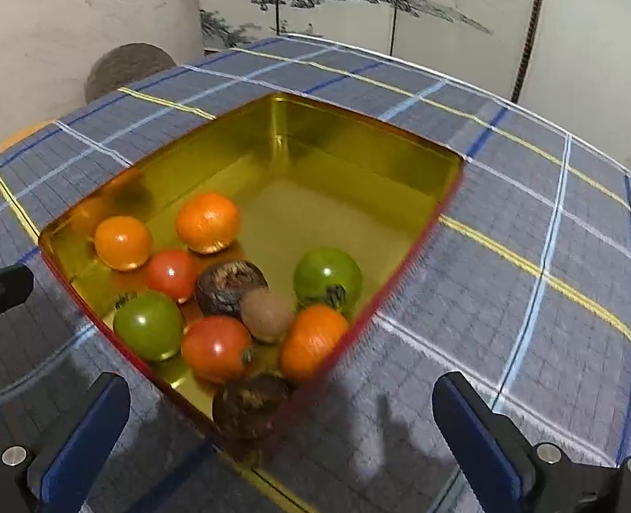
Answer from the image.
Query: What distance separates the surface at (470,71) from the camera?
[A] 0.82 metres
[B] 0.41 metres
[C] 0.21 metres
[D] 1.64 metres
Result: A
Query: The surface at (52,59) is how far from the camera?
[A] 10.26 metres
[B] 2.27 metres
[C] 4.83 metres
[D] 1.07 metres
Result: D
Query: the surface at (250,309) or the surface at (8,182) nearer to camera
[A] the surface at (250,309)
[B] the surface at (8,182)
Result: A
Query: please estimate depth for the surface at (123,457)
[A] 0.14 metres
[B] 0.09 metres
[C] 0.22 metres
Result: A
Query: Tell me the distance from the camera to the surface at (168,506).
[A] 0.25 metres
[B] 0.13 metres
Result: B
Query: For this image, determine the depth of the surface at (183,90).
[A] 0.23 metres
[B] 0.82 metres
[C] 0.43 metres
Result: C
Query: What's the as-the-crow-flies distance from the surface at (168,506) to the surface at (52,59)?
[A] 1.65 metres
[B] 3.55 metres
Result: A
